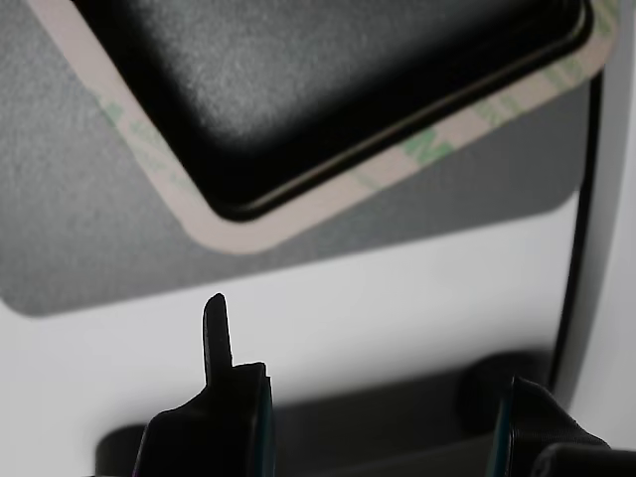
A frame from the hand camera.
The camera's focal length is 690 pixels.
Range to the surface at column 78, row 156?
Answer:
22.5 centimeters
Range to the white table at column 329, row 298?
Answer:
28.8 centimeters
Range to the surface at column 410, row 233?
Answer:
27.4 centimeters
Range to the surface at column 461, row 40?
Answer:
22.4 centimeters
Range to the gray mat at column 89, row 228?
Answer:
24.3 centimeters
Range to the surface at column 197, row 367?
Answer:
29.6 centimeters
